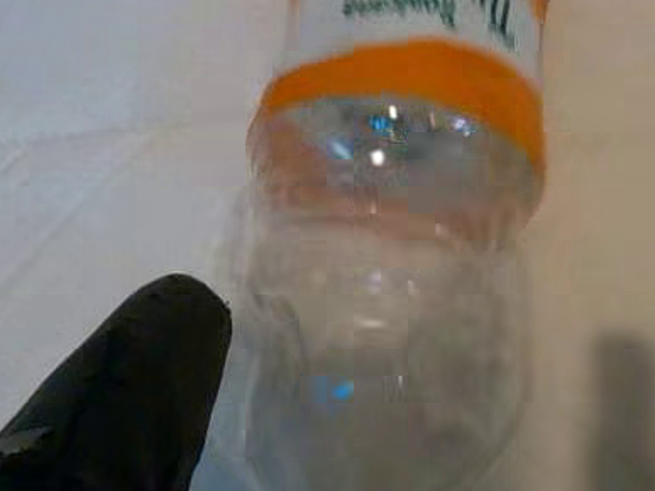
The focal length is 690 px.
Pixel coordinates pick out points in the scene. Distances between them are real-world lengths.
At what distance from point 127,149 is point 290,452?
77mm

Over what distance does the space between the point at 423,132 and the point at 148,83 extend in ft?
0.262

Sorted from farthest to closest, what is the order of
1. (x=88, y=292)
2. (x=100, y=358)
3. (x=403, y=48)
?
(x=88, y=292), (x=403, y=48), (x=100, y=358)

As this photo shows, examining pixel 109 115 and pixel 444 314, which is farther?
pixel 109 115

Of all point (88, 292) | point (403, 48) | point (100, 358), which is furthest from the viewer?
point (88, 292)

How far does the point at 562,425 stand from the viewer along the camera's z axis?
0.129 m

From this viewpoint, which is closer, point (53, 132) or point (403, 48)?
point (403, 48)

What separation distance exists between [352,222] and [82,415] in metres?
0.059

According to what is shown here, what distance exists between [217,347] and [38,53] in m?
0.104

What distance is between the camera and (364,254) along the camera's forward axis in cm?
11.9

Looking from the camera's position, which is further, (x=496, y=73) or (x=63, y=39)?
(x=63, y=39)

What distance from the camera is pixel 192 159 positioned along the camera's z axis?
15.4 centimetres

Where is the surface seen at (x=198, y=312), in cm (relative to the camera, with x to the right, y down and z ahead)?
(-1.7, 0.9, 9.7)

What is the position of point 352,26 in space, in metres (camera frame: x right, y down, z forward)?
(0.004, -0.035, 0.110)

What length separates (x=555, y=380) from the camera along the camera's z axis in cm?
13.1

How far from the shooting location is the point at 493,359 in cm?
13.0

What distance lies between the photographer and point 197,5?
0.555 feet

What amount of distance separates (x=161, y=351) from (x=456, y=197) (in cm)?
5.6

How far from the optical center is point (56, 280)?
14.8 centimetres

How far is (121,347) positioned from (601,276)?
0.100 m

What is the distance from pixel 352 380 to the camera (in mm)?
121

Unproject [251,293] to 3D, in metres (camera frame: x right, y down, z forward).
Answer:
(-0.014, 0.009, 0.132)

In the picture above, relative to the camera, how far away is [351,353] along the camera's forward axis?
0.395 feet
